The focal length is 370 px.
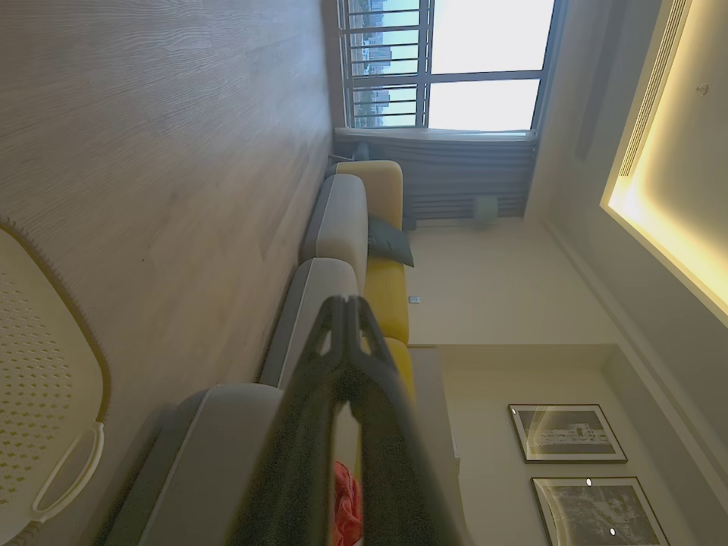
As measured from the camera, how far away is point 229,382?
119.0 cm

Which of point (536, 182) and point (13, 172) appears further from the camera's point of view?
point (536, 182)

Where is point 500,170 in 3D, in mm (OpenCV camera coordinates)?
(1493, -1138, 4090)

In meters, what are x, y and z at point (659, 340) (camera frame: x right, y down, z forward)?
(2.297, 0.524, 2.900)

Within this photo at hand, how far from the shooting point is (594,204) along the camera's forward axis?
12.360ft

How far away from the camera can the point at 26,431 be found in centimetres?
42.6

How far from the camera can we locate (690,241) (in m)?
2.835

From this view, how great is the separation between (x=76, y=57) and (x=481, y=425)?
2.937m

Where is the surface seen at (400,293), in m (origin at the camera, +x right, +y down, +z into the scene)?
(0.256, 0.143, 2.682)

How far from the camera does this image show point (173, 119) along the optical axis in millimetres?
885

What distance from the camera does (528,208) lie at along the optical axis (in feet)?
14.598

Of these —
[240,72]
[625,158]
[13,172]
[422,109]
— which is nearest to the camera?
[13,172]

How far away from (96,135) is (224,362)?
2.445ft

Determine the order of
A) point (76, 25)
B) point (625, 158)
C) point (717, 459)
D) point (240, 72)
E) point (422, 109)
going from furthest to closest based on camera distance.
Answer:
point (422, 109) > point (625, 158) > point (717, 459) > point (240, 72) > point (76, 25)

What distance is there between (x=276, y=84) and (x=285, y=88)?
186 millimetres

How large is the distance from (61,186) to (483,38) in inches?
174.56

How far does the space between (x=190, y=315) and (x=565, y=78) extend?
14.432 ft

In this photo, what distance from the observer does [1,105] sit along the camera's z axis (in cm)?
46.5

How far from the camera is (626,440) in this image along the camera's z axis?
2673mm

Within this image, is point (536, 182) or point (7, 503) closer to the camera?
point (7, 503)

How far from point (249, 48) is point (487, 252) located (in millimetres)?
3097

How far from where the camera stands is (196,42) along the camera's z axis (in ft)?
3.250

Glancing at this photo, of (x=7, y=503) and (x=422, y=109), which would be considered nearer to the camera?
(x=7, y=503)
